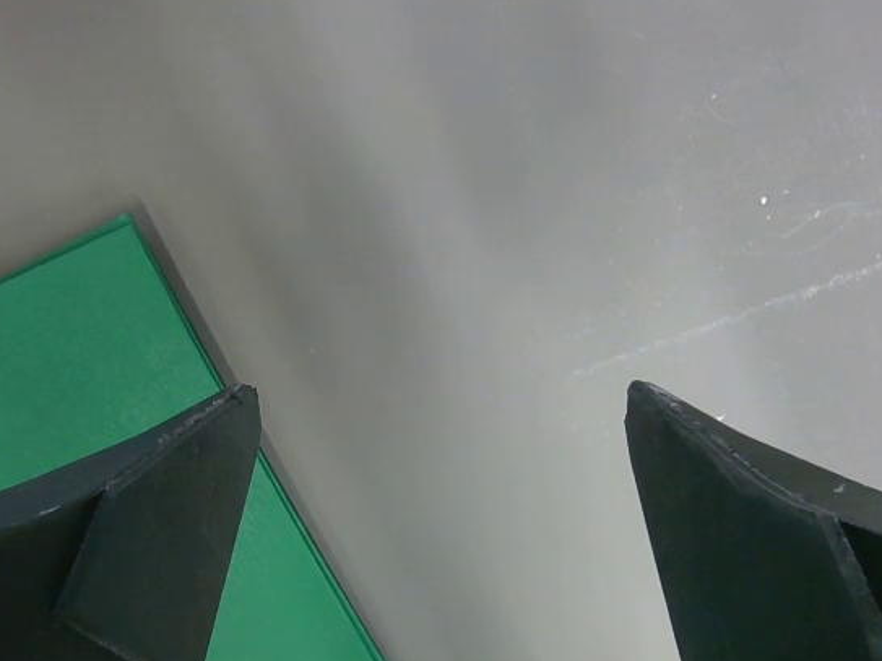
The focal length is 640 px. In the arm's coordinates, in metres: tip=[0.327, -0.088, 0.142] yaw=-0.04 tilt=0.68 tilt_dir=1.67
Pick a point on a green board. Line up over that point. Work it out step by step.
Green board: pixel (72, 356)
Going straight down, the gripper lands at: (476, 304)
Offset right in the picture: about -0.173 m
Offset up in the picture: about -0.022 m
Picture right, in the arm's axes = (cos(yaw), sin(yaw)) = (cos(-0.04), sin(-0.04)) = (0.999, -0.040)
Picture up, in the arm's axes = (-sin(yaw), cos(yaw)) = (0.040, 0.999)
Move = offset right * picture right + offset up * picture up = -0.173 * (0.999, -0.040) + (-0.022) * (0.040, 0.999) = (-0.174, -0.015) m
New position = tip + move = (0.327, -0.088) + (-0.174, -0.015) = (0.153, -0.103) m
Length of the move = sqrt((-0.174)^2 + (-0.015)^2) = 0.175 m
Already lined up (within 0.02 m)? 0.175 >= 0.02, so no
